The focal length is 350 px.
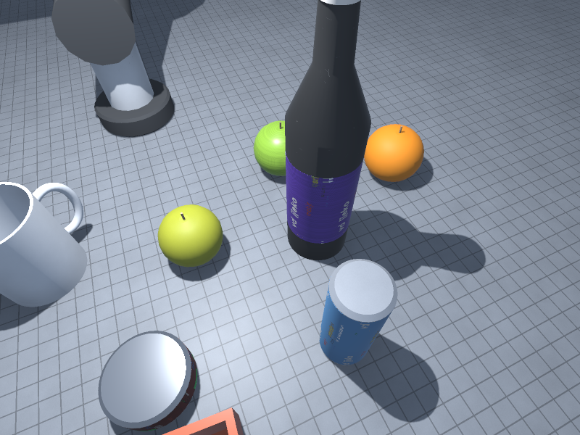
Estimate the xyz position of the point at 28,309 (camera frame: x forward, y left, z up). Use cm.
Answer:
(39.8, 30.0, -10.5)

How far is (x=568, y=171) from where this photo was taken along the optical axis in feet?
1.704

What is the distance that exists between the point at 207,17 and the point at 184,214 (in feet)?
2.121

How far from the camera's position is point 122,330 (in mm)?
382

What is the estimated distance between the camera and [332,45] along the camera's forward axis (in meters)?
0.238

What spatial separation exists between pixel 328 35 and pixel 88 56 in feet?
1.273

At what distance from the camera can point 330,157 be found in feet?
0.956

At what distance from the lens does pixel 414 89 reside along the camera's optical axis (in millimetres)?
646

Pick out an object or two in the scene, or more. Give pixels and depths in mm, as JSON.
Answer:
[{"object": "mug", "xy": [38, 246], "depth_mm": 351}, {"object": "can", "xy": [148, 381], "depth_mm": 319}]

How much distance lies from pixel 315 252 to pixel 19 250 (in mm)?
303

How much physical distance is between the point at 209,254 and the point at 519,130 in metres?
0.541

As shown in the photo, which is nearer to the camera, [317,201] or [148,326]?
[317,201]

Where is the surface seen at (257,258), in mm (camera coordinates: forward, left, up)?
(435, 41, -51)

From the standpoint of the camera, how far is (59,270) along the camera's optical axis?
38.4 cm

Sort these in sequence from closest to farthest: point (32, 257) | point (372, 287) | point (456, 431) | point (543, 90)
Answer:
point (372, 287) < point (456, 431) < point (32, 257) < point (543, 90)

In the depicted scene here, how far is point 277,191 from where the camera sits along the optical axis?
1.643ft

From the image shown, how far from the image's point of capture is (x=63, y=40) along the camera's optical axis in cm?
44.2

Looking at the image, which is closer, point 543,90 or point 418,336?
point 418,336
